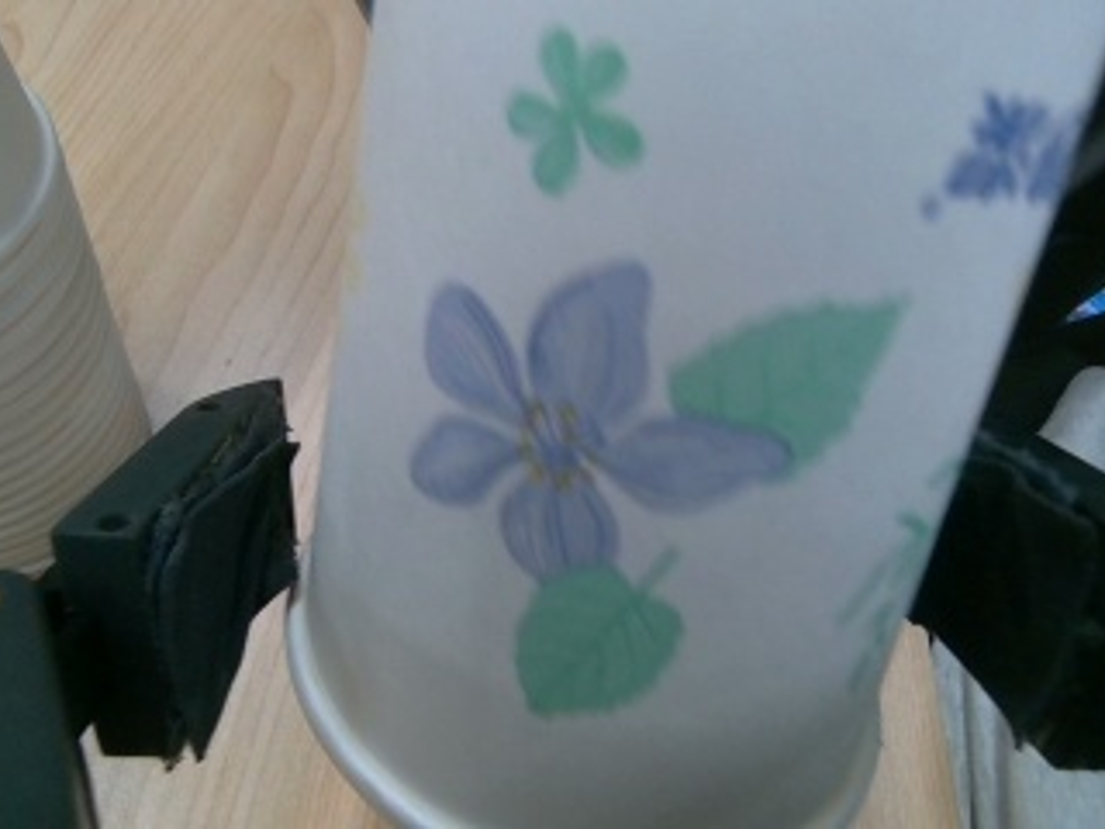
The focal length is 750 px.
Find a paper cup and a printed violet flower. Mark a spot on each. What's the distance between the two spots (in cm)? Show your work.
Paper cup: at (713, 195), depth ≈ 4.9 cm
Printed violet flower: at (554, 430), depth ≈ 5.6 cm
Offset across the image ≈ 1.8 cm
Depth offset = 5.6 − 4.9 = 0.7 cm
Total distance = √(offset across the image² + depth offset²) = √(1.8² + 0.7²) = 1.9 cm
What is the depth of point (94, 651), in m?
0.07
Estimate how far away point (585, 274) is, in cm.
5.2
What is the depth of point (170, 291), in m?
0.23
